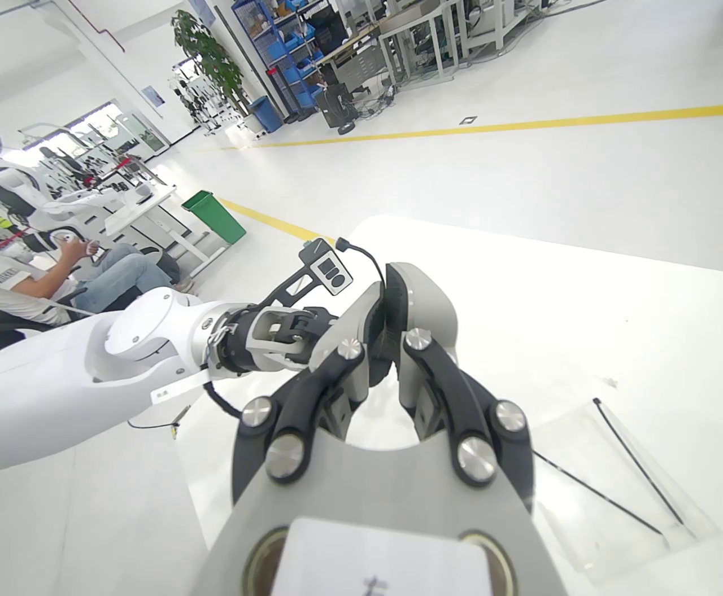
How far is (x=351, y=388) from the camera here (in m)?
0.084

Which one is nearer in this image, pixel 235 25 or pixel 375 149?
pixel 375 149

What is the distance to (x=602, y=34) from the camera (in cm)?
224.6

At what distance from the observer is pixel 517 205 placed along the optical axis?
4.624 ft

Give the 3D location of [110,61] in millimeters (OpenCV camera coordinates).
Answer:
(-4677, -3734, 4266)

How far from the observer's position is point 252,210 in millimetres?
2884

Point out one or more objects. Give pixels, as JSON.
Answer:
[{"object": "clear tray", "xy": [576, 434]}]

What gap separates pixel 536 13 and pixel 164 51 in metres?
6.146

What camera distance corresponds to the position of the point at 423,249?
1.603ft

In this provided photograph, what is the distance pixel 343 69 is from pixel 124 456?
14.457 ft

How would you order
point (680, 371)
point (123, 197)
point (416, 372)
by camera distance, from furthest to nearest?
point (123, 197)
point (680, 371)
point (416, 372)

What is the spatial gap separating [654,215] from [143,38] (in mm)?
7413

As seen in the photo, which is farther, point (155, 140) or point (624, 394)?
point (155, 140)

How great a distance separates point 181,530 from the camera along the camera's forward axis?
107.9 centimetres

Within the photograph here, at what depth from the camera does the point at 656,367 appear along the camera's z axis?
257 mm

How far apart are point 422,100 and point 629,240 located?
2.792 metres

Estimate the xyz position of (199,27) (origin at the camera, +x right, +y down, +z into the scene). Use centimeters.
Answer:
(-296.9, -405.8, 404.4)

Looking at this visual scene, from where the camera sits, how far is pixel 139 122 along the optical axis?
15.672ft
